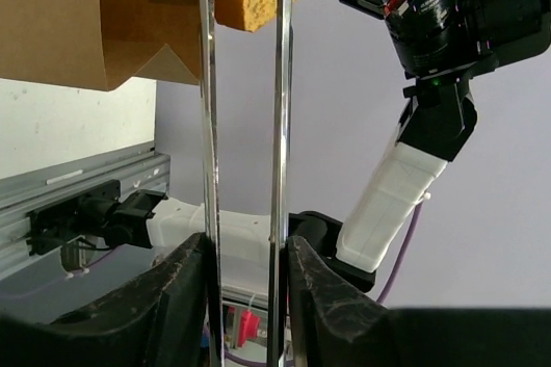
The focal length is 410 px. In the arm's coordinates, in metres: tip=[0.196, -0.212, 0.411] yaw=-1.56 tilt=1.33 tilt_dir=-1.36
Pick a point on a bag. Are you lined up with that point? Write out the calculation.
Bag: at (31, 7)
Where the gripper would land if lowered straight down: left of the image
Error right in the image ≈ 0.072 m
Error up in the image ≈ 0.056 m
Image right, in the arm's axes = (cos(yaw), sin(yaw)) = (cos(-1.56), sin(-1.56)) = (0.011, -1.000)
Image up, in the arm's axes = (-sin(yaw), cos(yaw)) = (1.000, 0.011)
Move = error right × image right + error up × image up = 0.072 × (0.011, -1.000) + 0.056 × (1.000, 0.011) = (0.057, -0.071) m
Target = tip + move = (0.196, -0.212) + (0.057, -0.071) = (0.253, -0.283) m
Distance to move = √(0.057² + (-0.071)²) = 0.091 m
Lined up (within 0.02 m)? 0.091 ≥ 0.02, so no
